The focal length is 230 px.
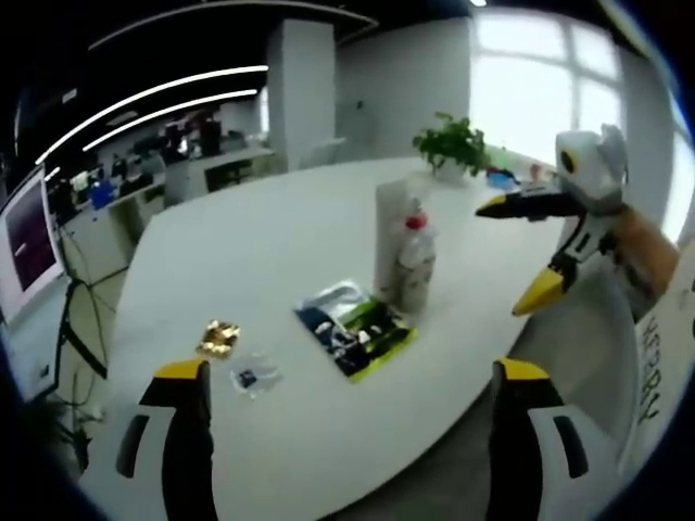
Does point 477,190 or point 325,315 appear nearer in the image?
point 325,315

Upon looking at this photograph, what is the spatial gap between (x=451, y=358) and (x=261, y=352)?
0.839 ft

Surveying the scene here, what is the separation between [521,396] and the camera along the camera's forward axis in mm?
58

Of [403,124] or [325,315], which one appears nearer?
[325,315]

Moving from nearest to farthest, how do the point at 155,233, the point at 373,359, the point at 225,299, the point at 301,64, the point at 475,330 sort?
the point at 373,359 → the point at 475,330 → the point at 225,299 → the point at 155,233 → the point at 301,64

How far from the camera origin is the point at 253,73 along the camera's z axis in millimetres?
3575

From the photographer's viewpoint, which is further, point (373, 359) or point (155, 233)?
point (155, 233)

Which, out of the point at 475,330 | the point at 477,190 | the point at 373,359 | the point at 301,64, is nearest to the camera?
the point at 373,359

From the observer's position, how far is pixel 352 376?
254 millimetres

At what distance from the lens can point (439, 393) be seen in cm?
22.7

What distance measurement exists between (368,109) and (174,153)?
11.023ft

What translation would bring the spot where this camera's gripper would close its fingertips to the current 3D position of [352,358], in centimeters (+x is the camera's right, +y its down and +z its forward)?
(0.2, 7.5, 15.0)

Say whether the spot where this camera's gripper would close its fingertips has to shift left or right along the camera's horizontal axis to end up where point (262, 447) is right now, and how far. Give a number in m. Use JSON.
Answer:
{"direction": "left", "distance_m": 0.094}

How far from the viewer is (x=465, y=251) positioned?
1.601 ft

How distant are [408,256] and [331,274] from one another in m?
0.174

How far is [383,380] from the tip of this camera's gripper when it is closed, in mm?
162

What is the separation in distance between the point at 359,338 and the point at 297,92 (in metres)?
2.988

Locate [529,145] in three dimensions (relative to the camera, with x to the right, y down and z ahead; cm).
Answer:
(172.5, -111.1, 154.9)

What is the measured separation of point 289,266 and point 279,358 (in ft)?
0.683

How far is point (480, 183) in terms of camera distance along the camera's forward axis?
41.38 inches

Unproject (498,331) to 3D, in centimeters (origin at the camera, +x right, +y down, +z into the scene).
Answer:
(22.7, 11.2, 29.4)

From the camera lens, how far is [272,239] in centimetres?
53.2

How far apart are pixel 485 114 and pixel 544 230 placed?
194.4 cm

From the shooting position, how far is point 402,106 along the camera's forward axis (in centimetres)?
246.0

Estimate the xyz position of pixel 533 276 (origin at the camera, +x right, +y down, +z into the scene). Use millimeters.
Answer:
(408, 37, 402)

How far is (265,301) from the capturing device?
36.1cm

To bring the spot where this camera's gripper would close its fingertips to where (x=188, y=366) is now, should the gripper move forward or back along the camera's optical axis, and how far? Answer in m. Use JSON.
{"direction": "back", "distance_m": 0.047}
